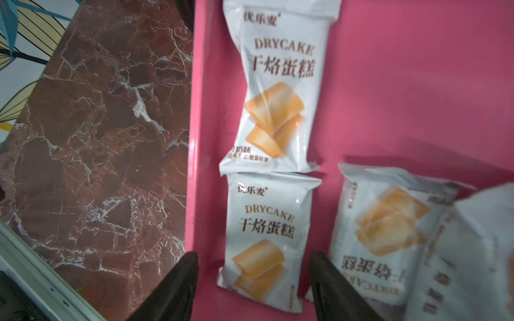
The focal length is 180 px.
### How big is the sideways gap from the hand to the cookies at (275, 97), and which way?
10 millimeters right

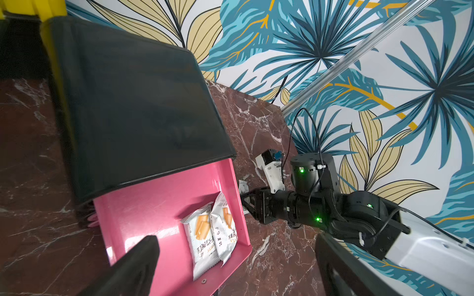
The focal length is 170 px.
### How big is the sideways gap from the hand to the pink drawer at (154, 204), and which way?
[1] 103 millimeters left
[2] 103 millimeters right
1

